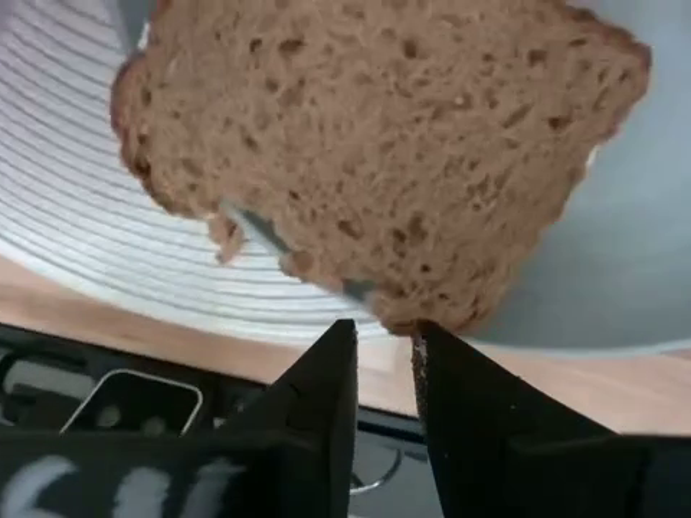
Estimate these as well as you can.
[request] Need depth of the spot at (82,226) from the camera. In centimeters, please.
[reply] around 17.3 centimeters
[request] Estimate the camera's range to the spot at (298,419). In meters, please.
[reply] around 0.062 meters
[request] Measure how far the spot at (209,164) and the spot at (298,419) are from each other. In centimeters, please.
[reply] around 6.3 centimeters
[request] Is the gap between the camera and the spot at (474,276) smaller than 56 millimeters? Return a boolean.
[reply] false
